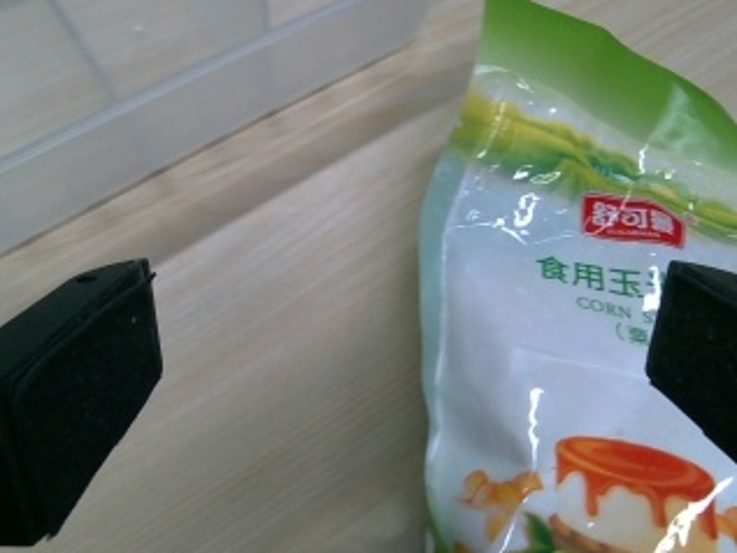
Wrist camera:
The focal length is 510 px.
What's nearer the camera in this picture, the spot at pixel (289, 284) or the pouch at (594, 347)?
the pouch at (594, 347)
depth from camera for the spot at pixel (322, 31)
Report lengths in centimeters.
17.0 centimeters
Distance from the spot at pixel (322, 31) to the pouch at (594, 347) in centimeters?
13.6 centimeters
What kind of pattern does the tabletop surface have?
It has a light wood-grain pattern with fine streaks.
For the spot at pixel (498, 240) and the spot at pixel (563, 428), whose distance to the camera is larger?
the spot at pixel (498, 240)
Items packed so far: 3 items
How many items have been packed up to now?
So far, 3 items have been packed.
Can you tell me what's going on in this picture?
A green and white bag of corn starch lies on a pale wooden surface between two black gripper fingers, with a clear plastic container behind.
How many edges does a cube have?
Twelve edges
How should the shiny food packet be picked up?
Gently, without puncturing it
